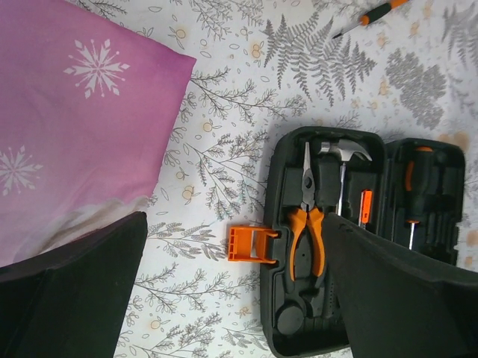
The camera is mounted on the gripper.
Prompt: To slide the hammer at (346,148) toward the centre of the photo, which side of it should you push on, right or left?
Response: right

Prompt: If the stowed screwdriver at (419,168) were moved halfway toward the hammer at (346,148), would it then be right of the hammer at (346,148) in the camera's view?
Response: yes

